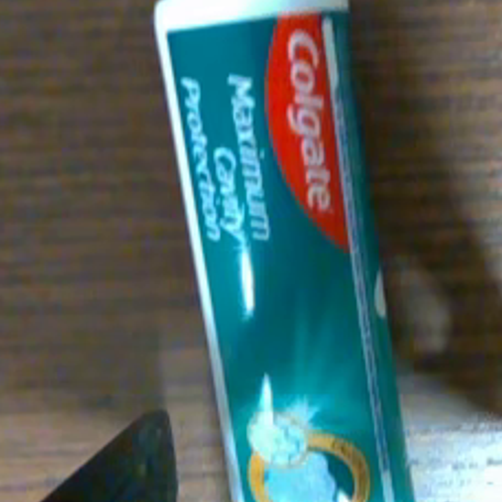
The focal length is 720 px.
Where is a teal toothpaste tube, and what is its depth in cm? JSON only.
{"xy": [274, 214], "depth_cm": 7.6}
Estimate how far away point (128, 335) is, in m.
0.102
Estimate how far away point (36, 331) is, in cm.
10.2
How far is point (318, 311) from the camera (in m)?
0.078
